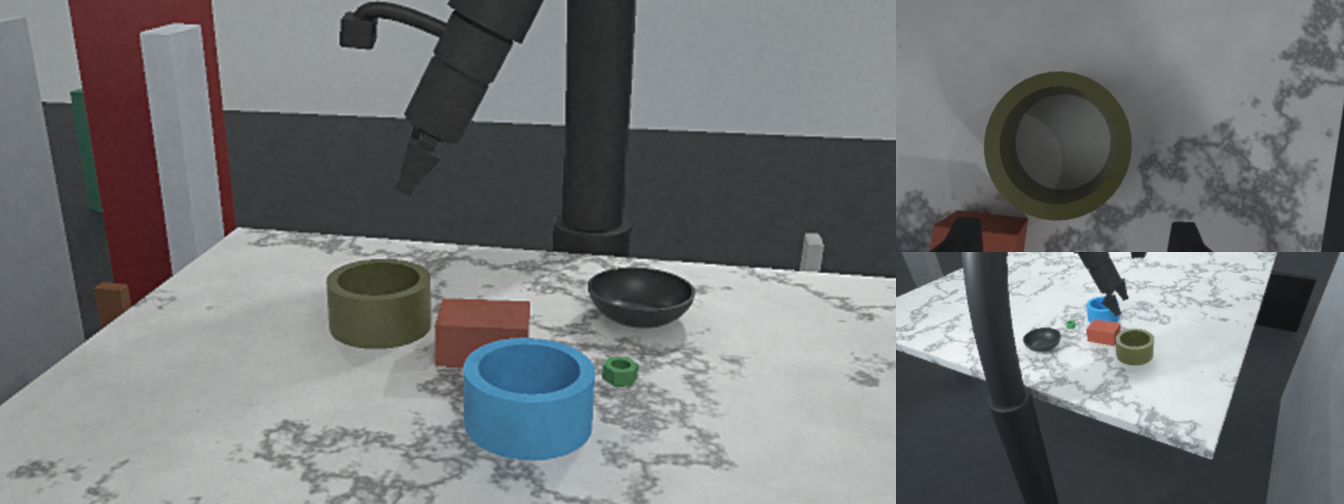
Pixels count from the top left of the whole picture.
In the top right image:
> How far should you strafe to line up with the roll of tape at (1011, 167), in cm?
4.9 centimetres to the left
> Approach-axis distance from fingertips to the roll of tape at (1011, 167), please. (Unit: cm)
10.2 centimetres
